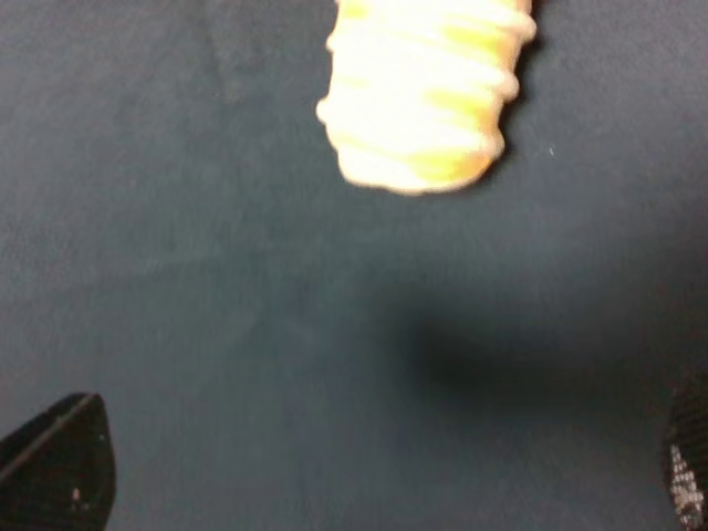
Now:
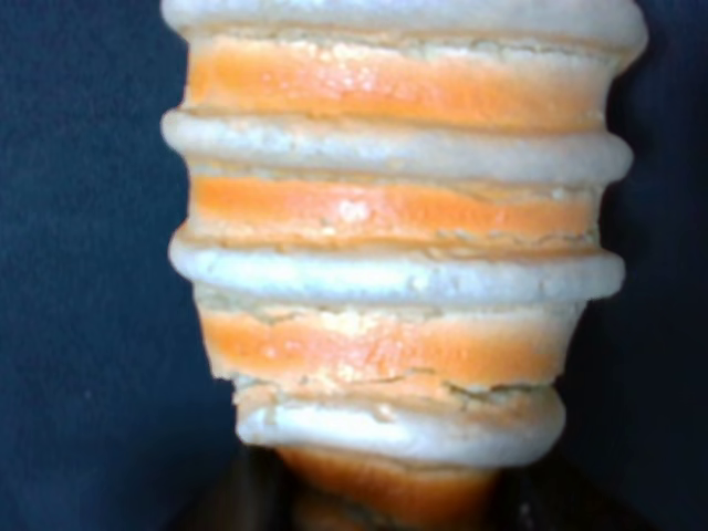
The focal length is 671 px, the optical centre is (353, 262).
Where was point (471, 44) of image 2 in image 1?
out of view
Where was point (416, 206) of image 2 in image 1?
out of view
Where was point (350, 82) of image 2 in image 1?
out of view
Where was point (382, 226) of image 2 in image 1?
out of view
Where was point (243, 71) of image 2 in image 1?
out of view
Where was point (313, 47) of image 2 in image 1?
out of view
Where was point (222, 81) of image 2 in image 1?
out of view
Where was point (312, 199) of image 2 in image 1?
out of view
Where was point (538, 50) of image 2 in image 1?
out of view
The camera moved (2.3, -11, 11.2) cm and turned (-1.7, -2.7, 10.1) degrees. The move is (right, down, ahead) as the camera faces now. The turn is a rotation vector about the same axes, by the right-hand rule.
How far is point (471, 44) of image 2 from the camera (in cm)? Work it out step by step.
Same point in image 1: out of view, so can't triangulate
Estimated depth ~ 8.0 cm
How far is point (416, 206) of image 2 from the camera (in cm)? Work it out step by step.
Same point in image 1: out of view, so can't triangulate
Estimated depth ~ 8.1 cm
